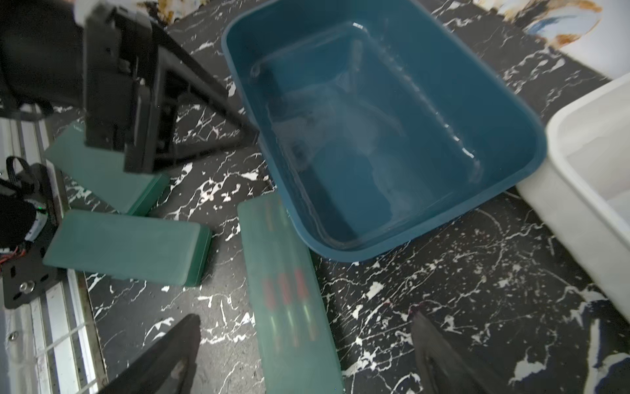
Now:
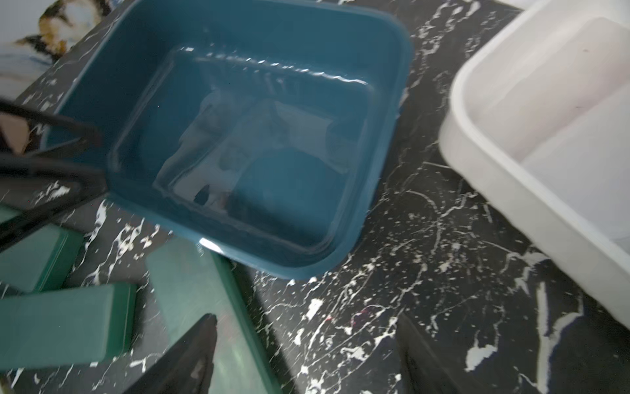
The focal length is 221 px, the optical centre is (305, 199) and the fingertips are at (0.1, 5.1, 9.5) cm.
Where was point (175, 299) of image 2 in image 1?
[258, 247]
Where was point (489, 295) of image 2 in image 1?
[543, 318]
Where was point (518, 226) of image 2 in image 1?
[583, 263]
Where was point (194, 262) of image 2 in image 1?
[277, 220]
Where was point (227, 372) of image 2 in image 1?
[295, 323]
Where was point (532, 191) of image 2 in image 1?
[618, 231]
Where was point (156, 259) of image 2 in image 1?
[245, 209]
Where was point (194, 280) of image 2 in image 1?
[276, 236]
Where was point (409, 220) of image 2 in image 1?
[474, 234]
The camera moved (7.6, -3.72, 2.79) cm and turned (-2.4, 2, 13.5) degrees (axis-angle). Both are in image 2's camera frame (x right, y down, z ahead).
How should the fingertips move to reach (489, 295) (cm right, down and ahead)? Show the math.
Match in image 1: (543, 318)
Lens distortion: small
With the camera's turn undone = (543, 318) rotated by (2.4, -2, -13.5) degrees = (542, 248)
Shift in x = 542 - 489 = 53 px
Pixels from centre = 542 - 305 = 237 px
Depth = (focal length × move right - pixels from centre × move ahead) / shift = (221 × 7.6 - 237 × 2.79) / 53 = (1679.6 - 661.23) / 53 = 1018.37 / 53 = 19.2 cm
Right of the camera ≈ 16.1 cm
Down from the camera ≈ 7.8 cm
Offset = (right, down, depth) - fingertips = (16.1, 7.8, 19.2) - (0.1, 5.1, 9.5) = (16.0, 2.7, 9.7) cm
If I closed now, would that point be between the fingertips? no
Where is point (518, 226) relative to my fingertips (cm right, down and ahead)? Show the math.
Match in image 1: (583, 263)
Lens distortion: small
With the camera's turn undone = (583, 263) rotated by (2.4, -2, -13.5) degrees = (568, 188)
Shift in x = 568 - 518 = 50 px
Pixels from centre = 568 - 305 = 263 px
Depth = (focal length × move right - pixels from centre × move ahead) / shift = (221 × 7.6 - 263 × 2.79) / 50 = (1679.6 - 733.77) / 50 = 945.83 / 50 = 18.9 cm
Right of the camera = (x - centre x) × depth / focal length = (518 - 305) × 18.9 / 221 = 18.2 cm
Down from the camera = (y - centre y) × depth / focal length = (226 - 199) × 18.9 / 221 = 2.3 cm
Offset = (right, down, depth) - fingertips = (18.2, 2.3, 18.9) - (0.1, 5.1, 9.5) = (18.1, -2.8, 9.4) cm
If I closed now, would that point be between the fingertips? no
